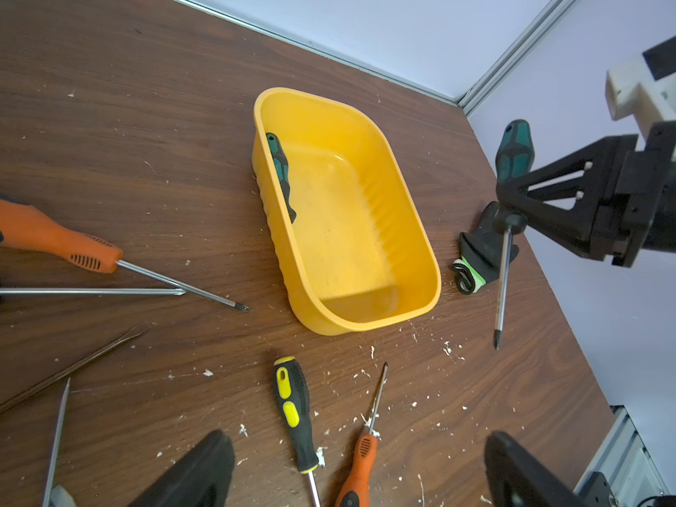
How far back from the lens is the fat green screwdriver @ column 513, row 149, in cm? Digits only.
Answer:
25.8
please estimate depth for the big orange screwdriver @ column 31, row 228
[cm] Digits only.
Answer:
19.7
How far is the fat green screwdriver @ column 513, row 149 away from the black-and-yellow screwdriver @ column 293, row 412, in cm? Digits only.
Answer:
28.8
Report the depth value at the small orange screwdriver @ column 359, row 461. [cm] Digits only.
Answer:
23.2
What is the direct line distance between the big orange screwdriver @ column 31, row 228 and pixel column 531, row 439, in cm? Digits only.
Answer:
55.2
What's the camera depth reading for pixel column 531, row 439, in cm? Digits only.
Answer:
35.9
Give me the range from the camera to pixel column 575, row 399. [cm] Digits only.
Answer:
45.0
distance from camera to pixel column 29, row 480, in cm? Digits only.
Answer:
16.3
